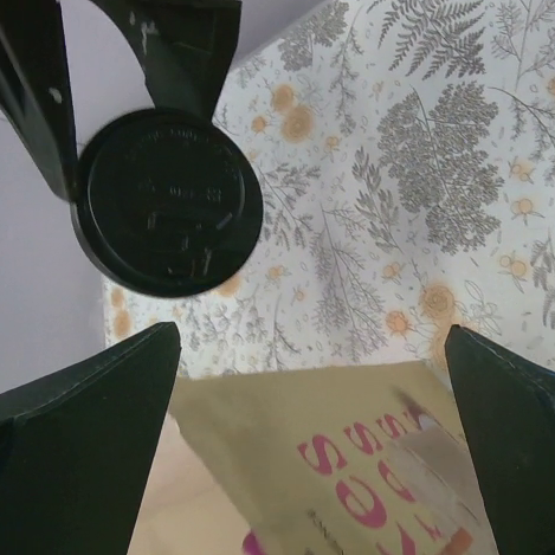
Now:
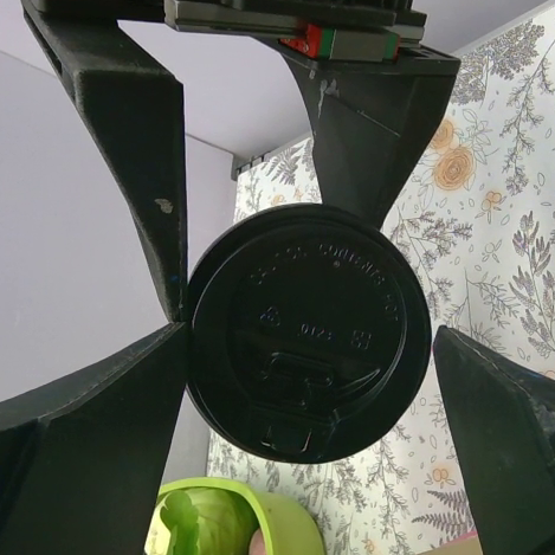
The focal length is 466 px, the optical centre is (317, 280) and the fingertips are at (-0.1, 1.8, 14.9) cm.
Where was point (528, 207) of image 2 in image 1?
[359, 144]
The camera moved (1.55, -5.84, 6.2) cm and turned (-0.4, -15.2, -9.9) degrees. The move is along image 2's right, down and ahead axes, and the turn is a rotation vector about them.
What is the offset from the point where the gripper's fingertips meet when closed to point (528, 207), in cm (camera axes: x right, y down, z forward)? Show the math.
Match in image 1: (359, 144)
Lens distortion: small
With the camera's turn undone = (359, 144) rotated by (0.4, 15.2, 9.9) degrees = (515, 152)
Parallax in y = 152 - 207 = -55 px
Pixels from centre = 152 - 280 = -128 px
Depth = (focal length · move down - pixels from centre · move ahead) / parallax = (466 · (-5.84) - (-128) · 6.2) / (-55) = (-2721.44 - (-793.6)) / (-55) = -1927.84 / (-55) = 35.1 cm
Right of the camera = (x - centre x) · depth / focal length = (528 - 317) · 35.1 / 466 = 15.9 cm
Down from the camera = (y - centre y) · depth / focal length = (207 - 280) · 35.1 / 466 = -5.5 cm
Offset = (right, down, depth) - fingertips = (15.9, -5.5, 35.1) - (-0.1, 1.8, 14.9) = (16.0, -7.3, 20.2) cm
If I closed now, would that point be between the fingertips? no
